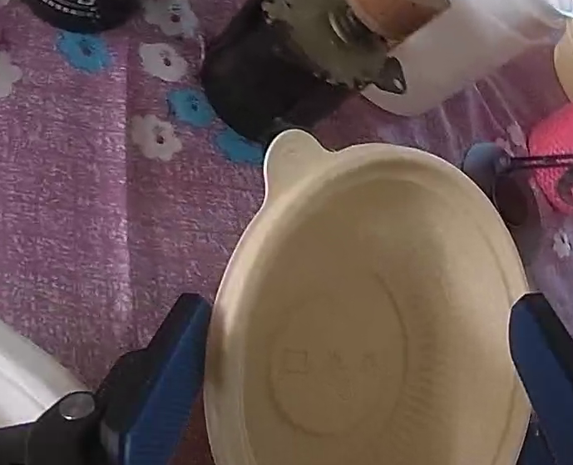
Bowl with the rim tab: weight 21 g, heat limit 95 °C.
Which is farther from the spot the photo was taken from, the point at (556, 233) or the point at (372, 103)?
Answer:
the point at (556, 233)
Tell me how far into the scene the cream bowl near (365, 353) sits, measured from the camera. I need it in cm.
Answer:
18.9 cm
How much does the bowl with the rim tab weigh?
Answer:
21 g
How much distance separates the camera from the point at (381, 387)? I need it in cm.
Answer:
19.1 cm
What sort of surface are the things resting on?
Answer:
They are on a purple cloth with a pattern of blue and white flowers.
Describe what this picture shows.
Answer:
A gripper with dark blue fingers is positioned around a cream bowl with a small tab on its rim, with several containers behind it on a flowered purple cloth.
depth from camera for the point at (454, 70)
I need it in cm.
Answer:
22.6 cm
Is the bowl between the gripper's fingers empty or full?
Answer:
Empty
